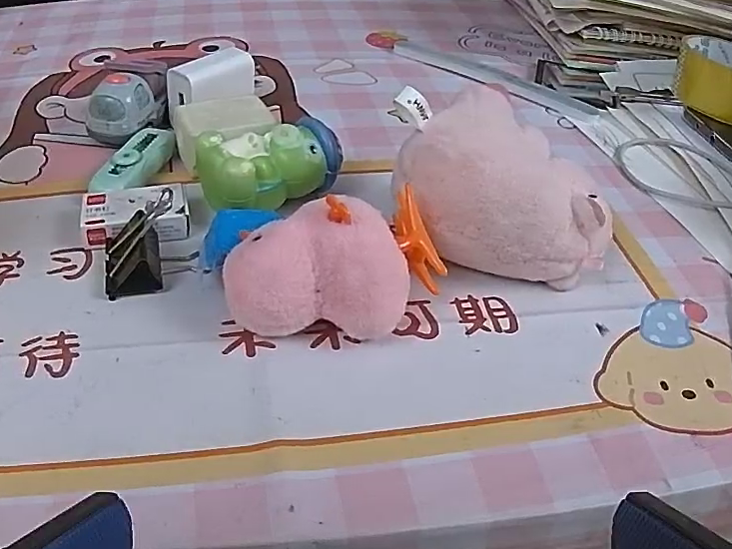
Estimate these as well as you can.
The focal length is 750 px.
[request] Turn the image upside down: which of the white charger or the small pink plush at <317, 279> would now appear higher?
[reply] the small pink plush
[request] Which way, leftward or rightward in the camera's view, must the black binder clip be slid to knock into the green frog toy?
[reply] rightward
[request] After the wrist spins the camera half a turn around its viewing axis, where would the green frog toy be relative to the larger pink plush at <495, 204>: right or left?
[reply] right
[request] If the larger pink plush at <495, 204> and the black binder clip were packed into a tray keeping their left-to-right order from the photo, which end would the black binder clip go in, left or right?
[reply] left
